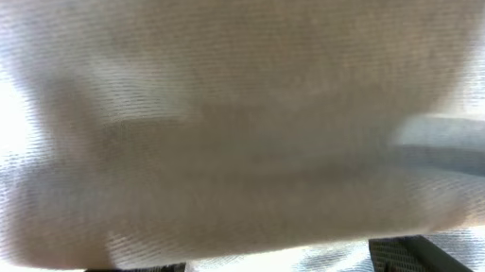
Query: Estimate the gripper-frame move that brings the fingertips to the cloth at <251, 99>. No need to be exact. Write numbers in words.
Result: Left six millimetres, up forty-five millimetres and back seven millimetres
